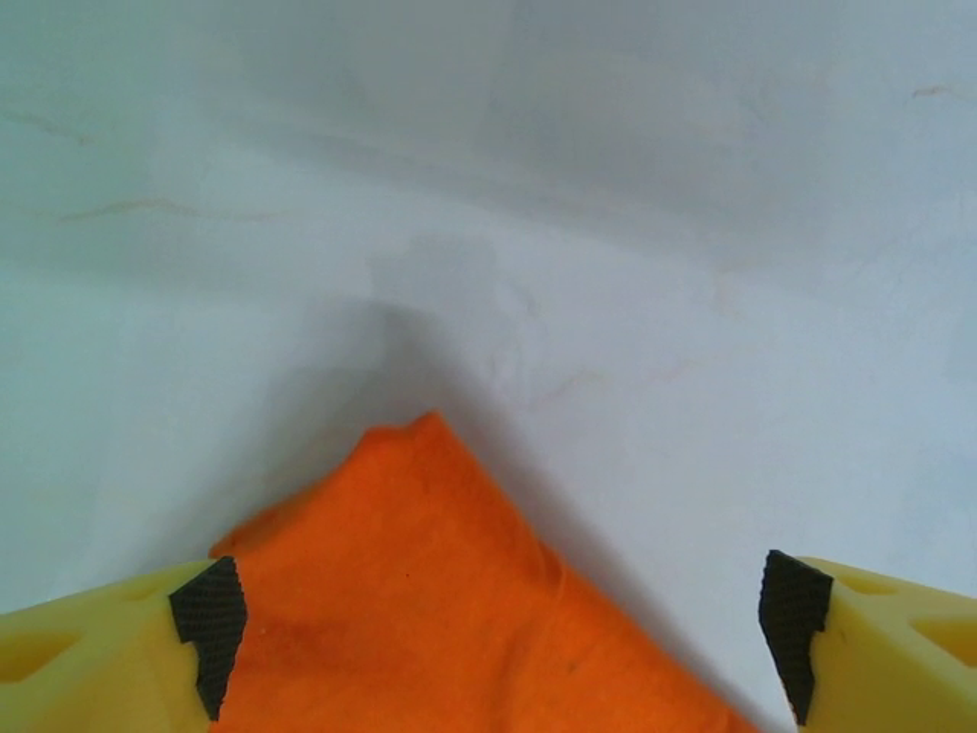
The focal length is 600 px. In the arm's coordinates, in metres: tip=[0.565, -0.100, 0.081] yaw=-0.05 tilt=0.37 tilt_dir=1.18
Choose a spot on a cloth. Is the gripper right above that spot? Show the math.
Cloth: pixel (412, 610)
Going straight down, the gripper lands at: (473, 500)
Gap right in the image ≈ -0.015 m
Gap up in the image ≈ -0.027 m
Image right, in the arm's axes = (cos(yaw), sin(yaw)) = (cos(-0.05), sin(-0.05)) = (0.999, -0.050)
Image up, in the arm's axes = (-sin(yaw), cos(yaw)) = (0.050, 0.999)
Move = gap right × image right + gap up × image up = -0.015 × (0.999, -0.050) + (-0.027) × (0.050, 0.999) = (-0.016, -0.026) m
Target = tip + move = (0.565, -0.100) + (-0.016, -0.026) = (0.549, -0.126) m
Length of the move = √((-0.016)² + (-0.026)²) = 0.031 m
Lined up (within 0.02 m)? 0.031 ≥ 0.02, so no
